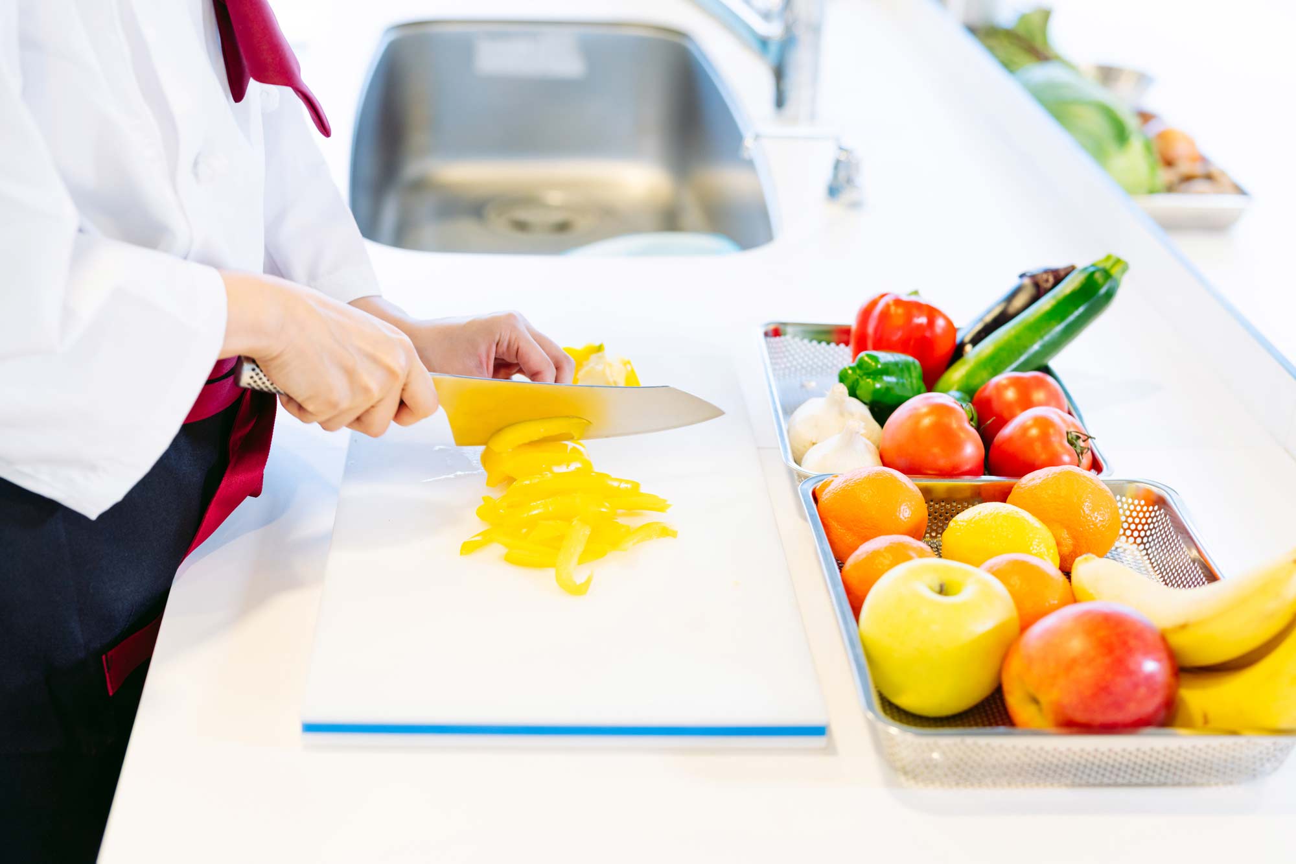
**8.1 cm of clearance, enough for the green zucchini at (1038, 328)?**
Yes

